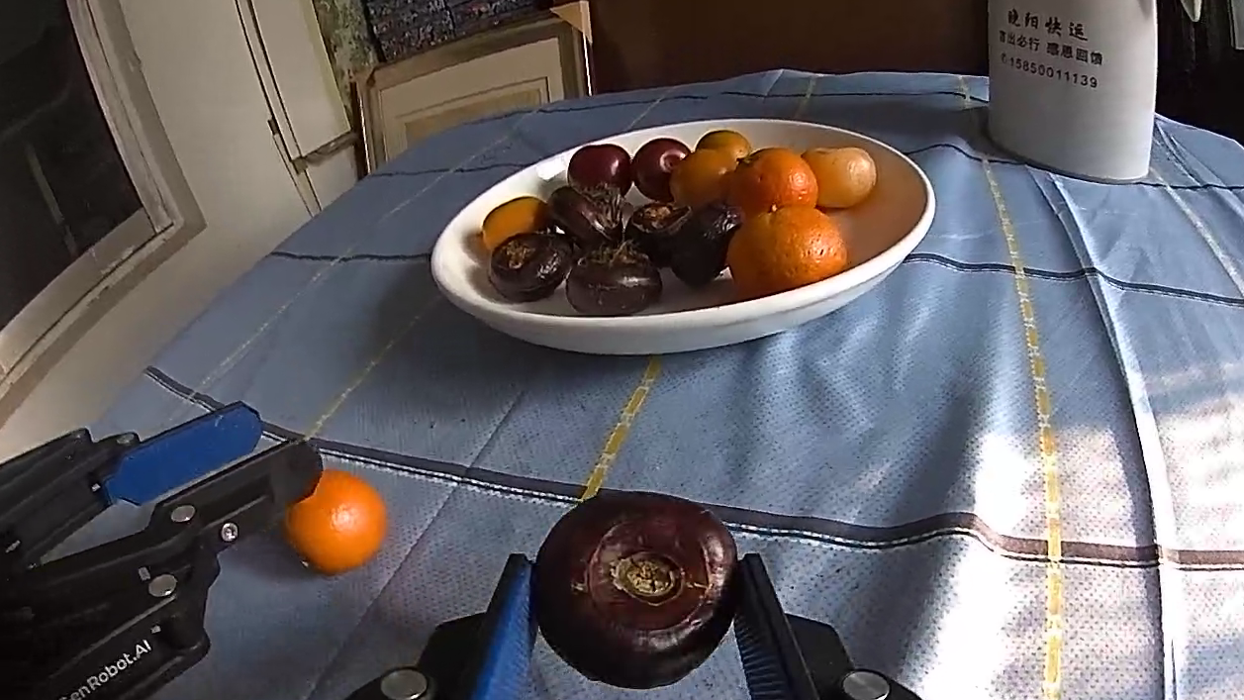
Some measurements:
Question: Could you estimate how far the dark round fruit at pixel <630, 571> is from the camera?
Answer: 0.113 m

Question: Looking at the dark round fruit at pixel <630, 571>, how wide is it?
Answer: 0.038 m

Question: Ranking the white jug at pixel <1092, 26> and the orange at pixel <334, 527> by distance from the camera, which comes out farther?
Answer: The white jug

